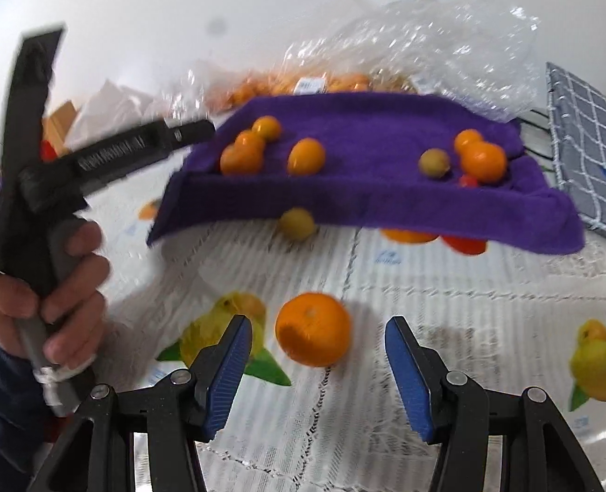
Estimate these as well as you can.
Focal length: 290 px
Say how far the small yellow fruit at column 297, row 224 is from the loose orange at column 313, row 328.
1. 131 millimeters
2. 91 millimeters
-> 2
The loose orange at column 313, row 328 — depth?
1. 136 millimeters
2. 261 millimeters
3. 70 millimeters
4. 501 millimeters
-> 1
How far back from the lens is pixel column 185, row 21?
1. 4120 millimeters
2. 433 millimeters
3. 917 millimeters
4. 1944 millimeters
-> 2
